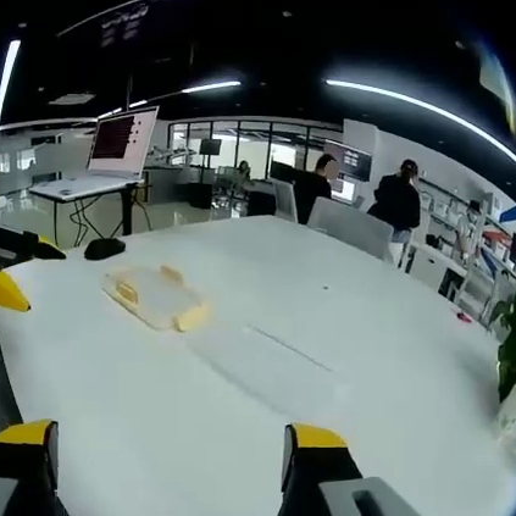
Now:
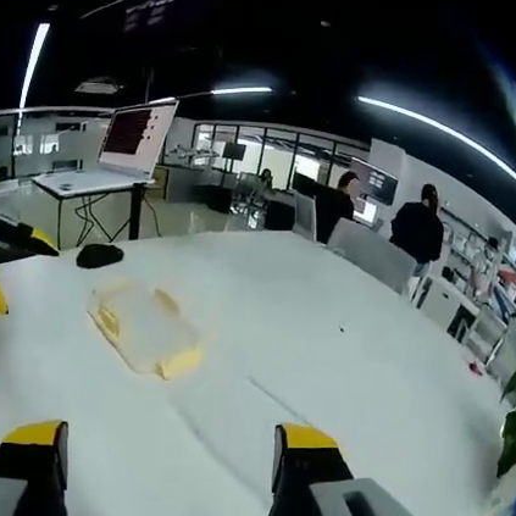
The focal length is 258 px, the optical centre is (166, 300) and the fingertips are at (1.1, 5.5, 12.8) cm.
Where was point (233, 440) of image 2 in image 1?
[247, 371]
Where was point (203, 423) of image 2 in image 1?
[217, 359]
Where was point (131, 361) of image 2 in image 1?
[150, 322]
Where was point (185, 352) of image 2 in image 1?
[195, 310]
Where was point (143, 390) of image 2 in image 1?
[162, 343]
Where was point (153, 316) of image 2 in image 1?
[162, 287]
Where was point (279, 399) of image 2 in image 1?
[281, 341]
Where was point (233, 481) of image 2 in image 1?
[252, 401]
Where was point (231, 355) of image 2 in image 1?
[233, 311]
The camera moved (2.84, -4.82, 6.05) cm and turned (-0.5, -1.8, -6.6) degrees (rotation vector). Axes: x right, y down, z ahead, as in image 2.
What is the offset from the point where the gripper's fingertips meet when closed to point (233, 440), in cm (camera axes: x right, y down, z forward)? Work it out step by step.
Same point in image 1: (247, 371)
Lens distortion: too large to triangulate
Depth by eye ≈ 22.6 cm
Right of the camera ≈ 6.8 cm
Down from the camera ≈ 14.2 cm
Offset = (right, down, depth) − fingertips = (6.8, 14.2, 22.6) − (1.1, 5.5, 12.8) = (5.7, 8.7, 9.8) cm
Between the fingers? no
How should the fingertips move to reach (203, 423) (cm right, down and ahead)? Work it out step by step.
Same point in image 1: (217, 359)
Lens distortion: too large to triangulate
Depth by eye ≈ 24.2 cm
Right of the camera ≈ 3.8 cm
Down from the camera ≈ 12.7 cm
Offset = (right, down, depth) − fingertips = (3.8, 12.7, 24.2) − (1.1, 5.5, 12.8) = (2.7, 7.2, 11.4) cm
Between the fingers? no
